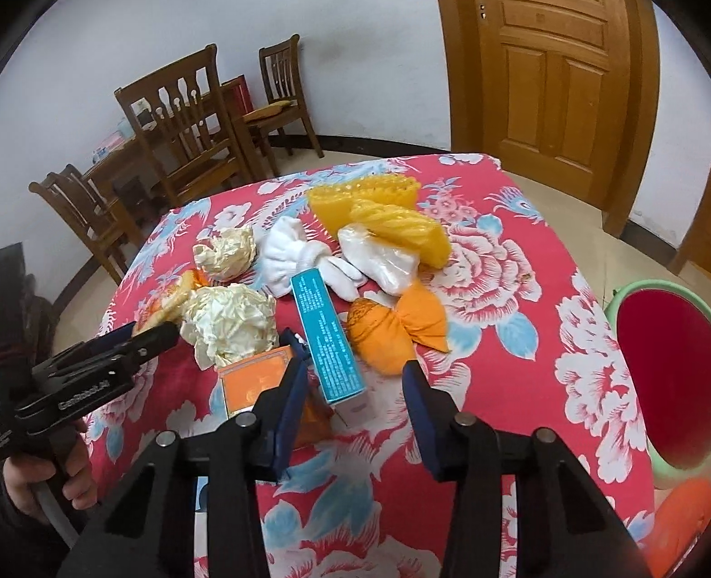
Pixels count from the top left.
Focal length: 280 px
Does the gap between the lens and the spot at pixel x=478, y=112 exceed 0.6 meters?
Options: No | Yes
Yes

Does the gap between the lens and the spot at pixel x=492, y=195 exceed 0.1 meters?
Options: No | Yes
Yes

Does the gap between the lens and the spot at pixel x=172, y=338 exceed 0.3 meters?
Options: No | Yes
No

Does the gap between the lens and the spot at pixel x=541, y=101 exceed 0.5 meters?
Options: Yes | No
Yes

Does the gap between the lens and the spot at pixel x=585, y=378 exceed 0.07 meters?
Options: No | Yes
Yes

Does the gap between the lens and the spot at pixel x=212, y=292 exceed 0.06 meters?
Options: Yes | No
Yes

